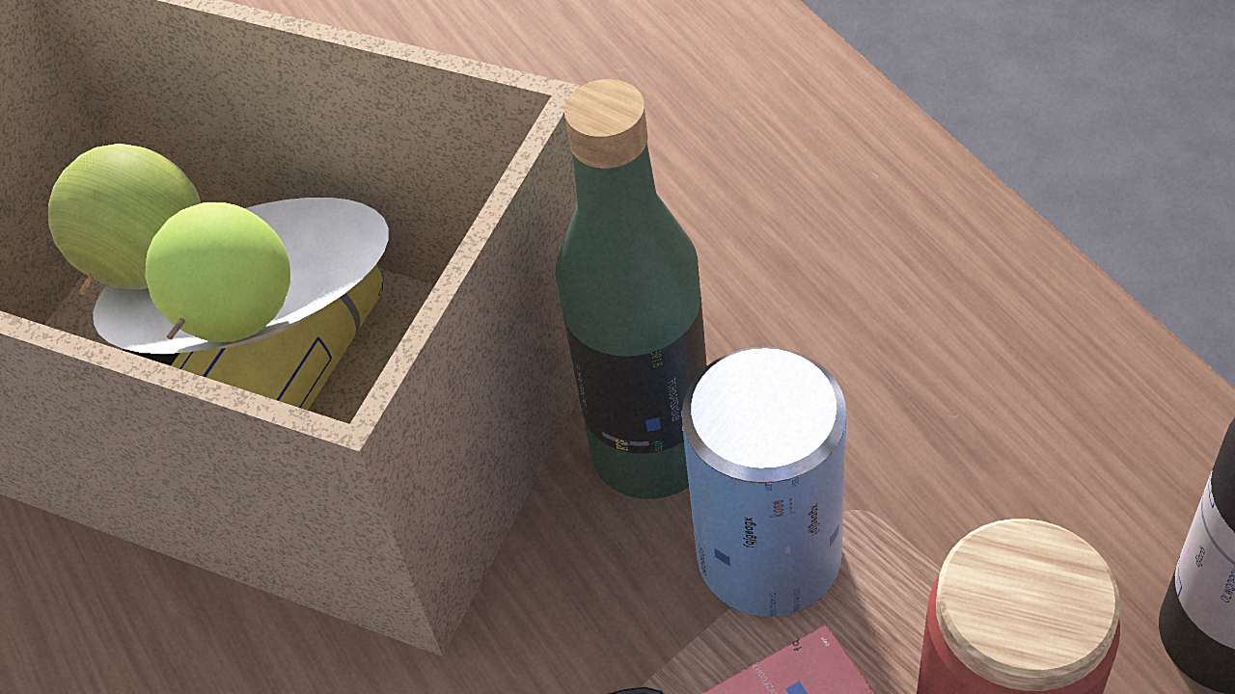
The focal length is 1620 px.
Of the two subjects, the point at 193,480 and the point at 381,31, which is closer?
the point at 193,480

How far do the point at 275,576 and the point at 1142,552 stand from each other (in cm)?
39.3

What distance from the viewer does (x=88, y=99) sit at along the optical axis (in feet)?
2.788

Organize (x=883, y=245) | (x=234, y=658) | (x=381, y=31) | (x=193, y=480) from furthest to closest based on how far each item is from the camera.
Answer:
(x=381, y=31) → (x=883, y=245) → (x=234, y=658) → (x=193, y=480)

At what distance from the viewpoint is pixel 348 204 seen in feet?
2.579

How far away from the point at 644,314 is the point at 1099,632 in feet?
0.706

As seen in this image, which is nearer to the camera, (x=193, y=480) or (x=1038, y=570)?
(x=1038, y=570)

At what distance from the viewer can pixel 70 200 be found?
2.360 ft

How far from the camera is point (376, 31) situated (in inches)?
38.84

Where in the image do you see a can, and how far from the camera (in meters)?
(766,478), 0.630 meters

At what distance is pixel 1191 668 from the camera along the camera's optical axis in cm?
68.5

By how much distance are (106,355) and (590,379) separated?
0.201 meters

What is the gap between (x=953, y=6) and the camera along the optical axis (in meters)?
2.138

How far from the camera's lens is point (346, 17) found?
997mm

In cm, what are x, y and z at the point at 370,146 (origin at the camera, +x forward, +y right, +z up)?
(78.2, -12.0, 9.7)

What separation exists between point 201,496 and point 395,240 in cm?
19.7

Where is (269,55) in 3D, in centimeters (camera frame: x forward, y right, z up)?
(75.7, -16.3, 13.7)

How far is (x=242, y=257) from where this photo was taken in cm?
65.8
